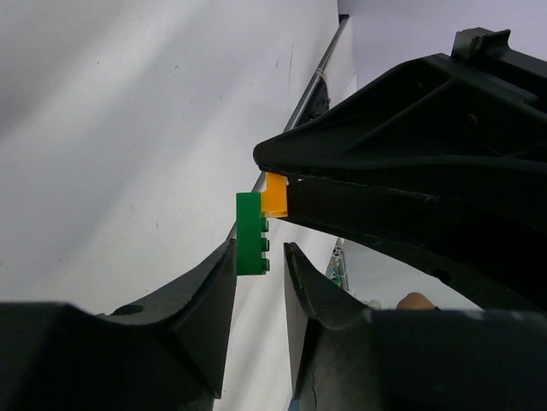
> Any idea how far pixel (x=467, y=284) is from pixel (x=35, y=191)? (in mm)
Somewhere around 228 mm.
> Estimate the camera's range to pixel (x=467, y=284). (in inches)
Approximately 5 in.
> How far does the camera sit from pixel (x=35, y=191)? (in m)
The depth is 0.20 m.
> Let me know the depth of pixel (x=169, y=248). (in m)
The camera is 0.32 m from pixel (x=169, y=248).
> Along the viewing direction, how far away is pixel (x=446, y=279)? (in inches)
It's roughly 5 in from the lens.
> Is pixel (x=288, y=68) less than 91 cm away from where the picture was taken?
Yes
